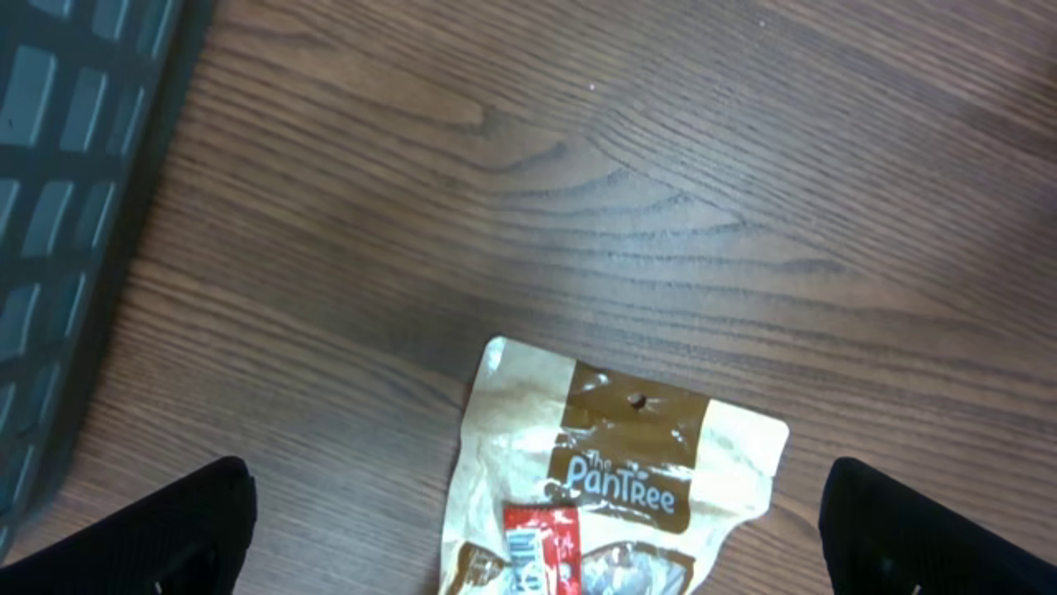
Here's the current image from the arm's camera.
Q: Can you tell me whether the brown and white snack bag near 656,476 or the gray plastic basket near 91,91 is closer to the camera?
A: gray plastic basket
